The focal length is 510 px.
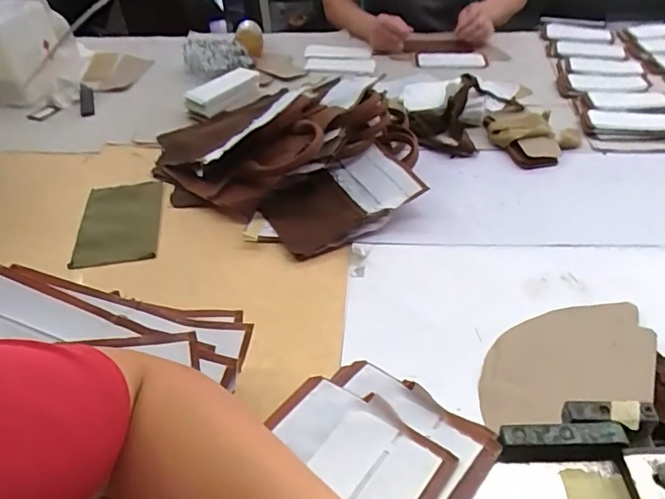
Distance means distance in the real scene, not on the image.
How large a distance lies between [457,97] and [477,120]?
63 millimetres

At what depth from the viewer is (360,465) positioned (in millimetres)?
331

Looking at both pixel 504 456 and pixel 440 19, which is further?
pixel 440 19

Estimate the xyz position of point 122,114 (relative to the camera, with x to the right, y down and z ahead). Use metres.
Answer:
(-0.417, -0.268, 1.051)

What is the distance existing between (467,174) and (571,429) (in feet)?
1.834

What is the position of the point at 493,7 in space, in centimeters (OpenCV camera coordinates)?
(37.9, -57.1, 117.9)

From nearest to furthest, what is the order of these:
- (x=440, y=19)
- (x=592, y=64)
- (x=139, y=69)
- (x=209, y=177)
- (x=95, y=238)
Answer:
(x=95, y=238), (x=209, y=177), (x=592, y=64), (x=139, y=69), (x=440, y=19)

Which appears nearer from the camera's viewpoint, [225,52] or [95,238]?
[95,238]

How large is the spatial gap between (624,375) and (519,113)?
56.9cm

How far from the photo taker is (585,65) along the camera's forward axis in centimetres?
106.1

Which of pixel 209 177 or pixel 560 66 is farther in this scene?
pixel 560 66

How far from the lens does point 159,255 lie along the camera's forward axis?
73.8 centimetres

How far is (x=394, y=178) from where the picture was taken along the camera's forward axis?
31.58 inches

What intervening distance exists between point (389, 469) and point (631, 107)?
0.902 meters

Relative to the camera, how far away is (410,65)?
123.0 cm

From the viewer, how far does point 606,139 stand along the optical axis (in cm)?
87.3

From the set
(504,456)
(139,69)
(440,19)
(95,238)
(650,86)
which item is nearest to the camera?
(504,456)

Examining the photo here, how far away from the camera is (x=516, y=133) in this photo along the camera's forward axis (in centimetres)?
85.2

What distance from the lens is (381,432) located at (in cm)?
34.5

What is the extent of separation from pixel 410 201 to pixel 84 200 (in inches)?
20.08

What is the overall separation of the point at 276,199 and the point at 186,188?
15.3 centimetres

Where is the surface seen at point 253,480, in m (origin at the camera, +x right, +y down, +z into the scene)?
(-0.043, 0.125, 0.281)

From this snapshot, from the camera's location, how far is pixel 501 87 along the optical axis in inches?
40.98
